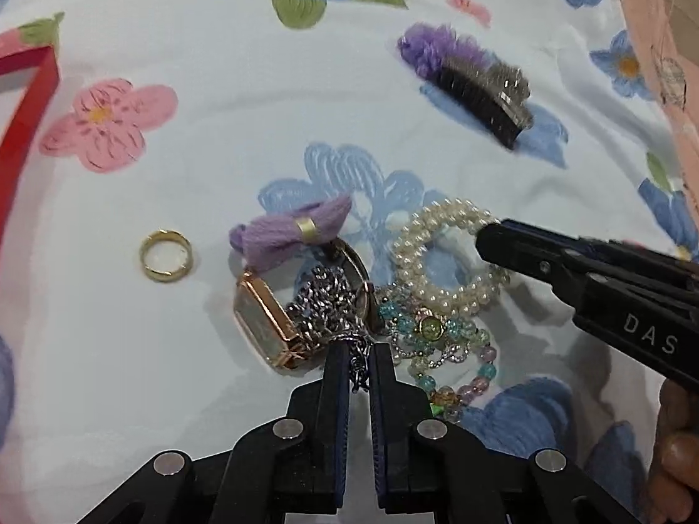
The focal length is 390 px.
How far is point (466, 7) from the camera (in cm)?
44.2
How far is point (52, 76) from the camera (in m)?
0.165
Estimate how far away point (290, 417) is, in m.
0.085
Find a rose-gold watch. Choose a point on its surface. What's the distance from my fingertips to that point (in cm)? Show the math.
Where the fingertips would meet: at (356, 356), depth ≈ 13.1 cm
Rose-gold watch: at (265, 323), depth ≈ 13.4 cm
Ahead = object depth - fingertip depth = 13.4 - 13.1 = 0.3 cm
Right of the fingertips ≈ -3.2 cm
Down from the fingertips ≈ -1.1 cm
Distance = √(ahead² + right² + down²) = √(0.3² + (-3.2)² + (-1.1)²) = 3.4 cm
